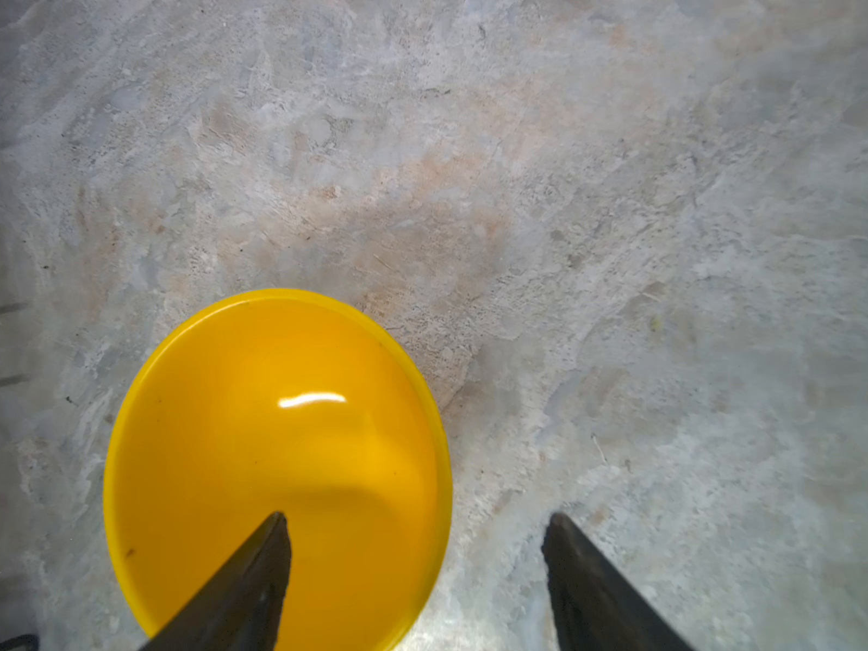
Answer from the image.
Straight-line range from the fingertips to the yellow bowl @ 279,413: 86 mm.
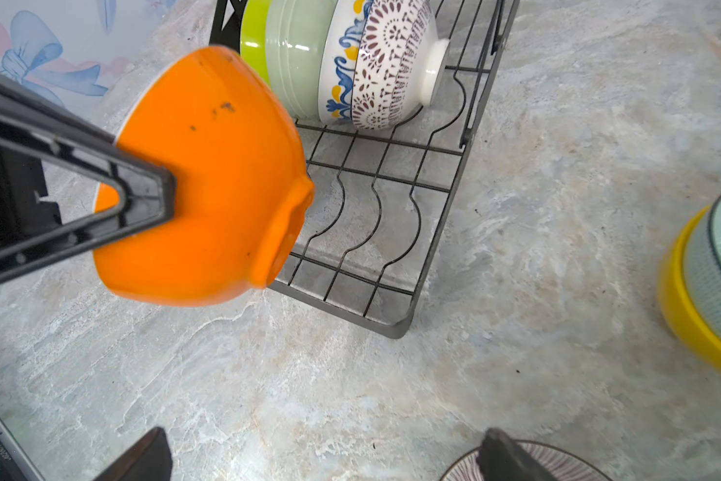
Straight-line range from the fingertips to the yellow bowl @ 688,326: 222 mm.
